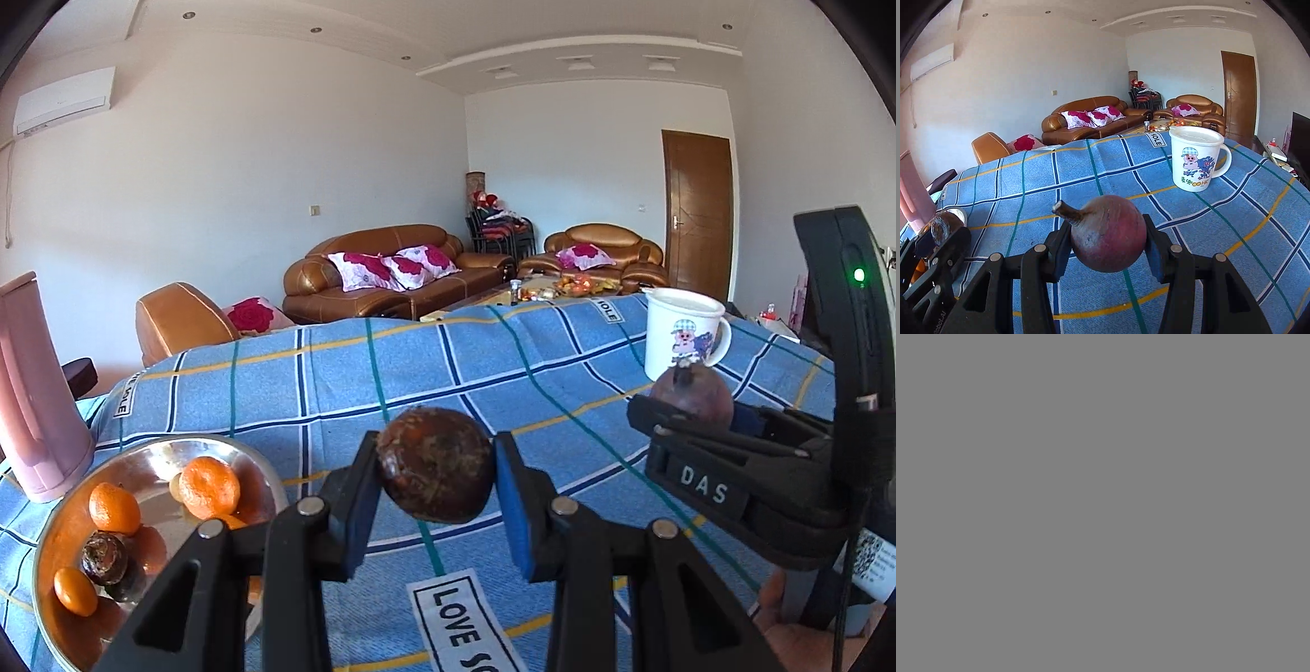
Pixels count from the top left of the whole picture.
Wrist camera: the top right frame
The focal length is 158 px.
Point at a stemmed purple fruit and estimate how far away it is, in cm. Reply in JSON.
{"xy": [1109, 234], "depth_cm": 7.9}
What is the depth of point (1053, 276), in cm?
6.3
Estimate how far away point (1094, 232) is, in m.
0.080
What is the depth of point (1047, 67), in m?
2.167
